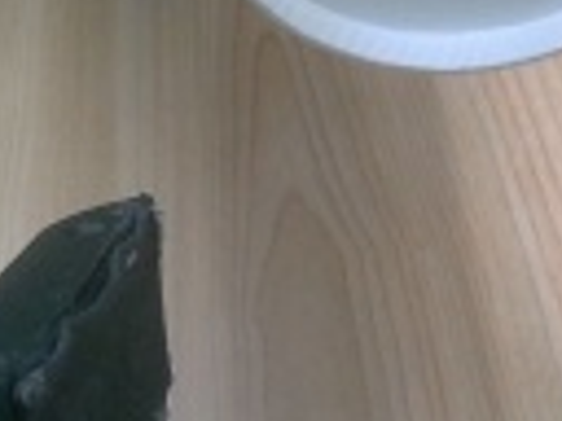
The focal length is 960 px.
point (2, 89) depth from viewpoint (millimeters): 297
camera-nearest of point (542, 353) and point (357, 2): point (357, 2)
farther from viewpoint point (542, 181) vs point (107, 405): point (542, 181)
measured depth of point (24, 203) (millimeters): 268
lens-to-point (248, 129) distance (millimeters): 258
